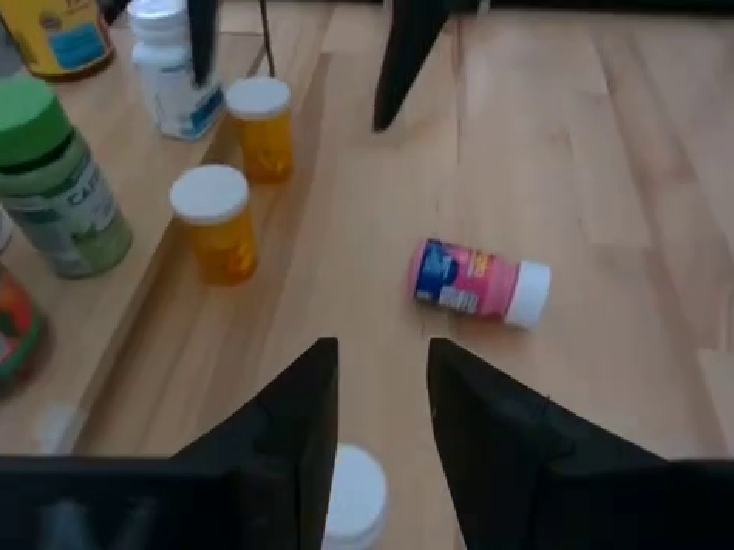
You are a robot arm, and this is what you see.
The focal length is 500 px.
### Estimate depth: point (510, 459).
Approx. 2.7 inches

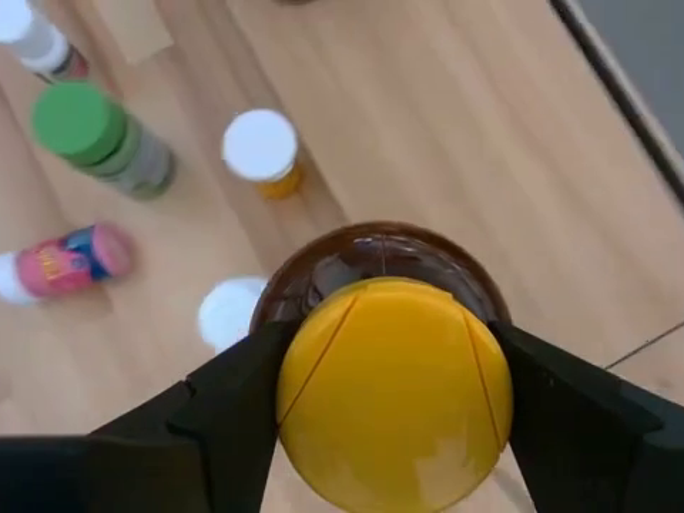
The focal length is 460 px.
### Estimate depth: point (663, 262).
Approx. 11.6 inches

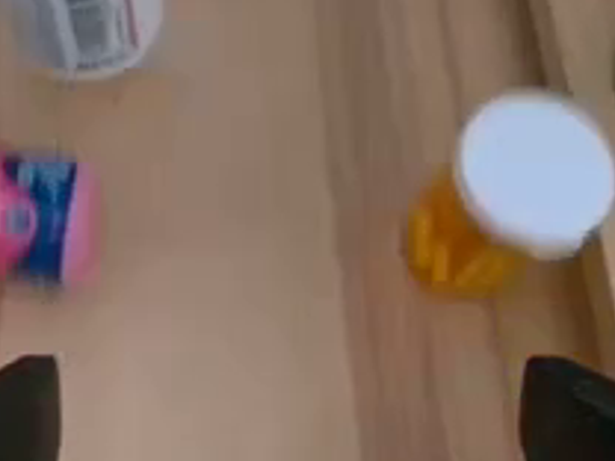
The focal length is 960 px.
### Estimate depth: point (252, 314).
Approx. 12.0 inches

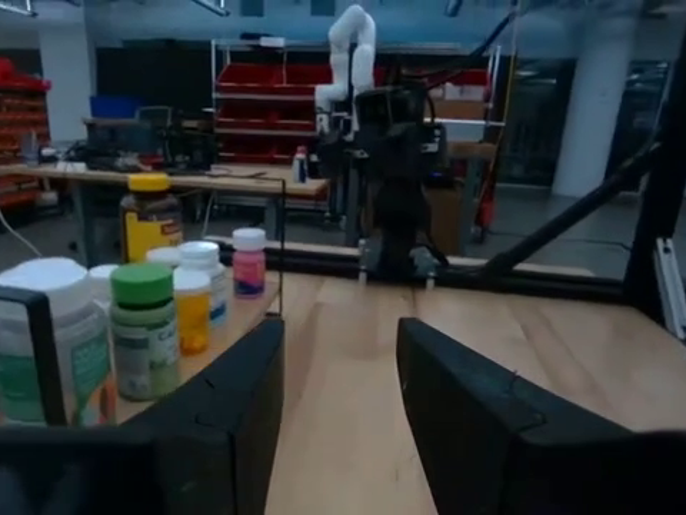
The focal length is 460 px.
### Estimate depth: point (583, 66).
Approx. 188.2 inches

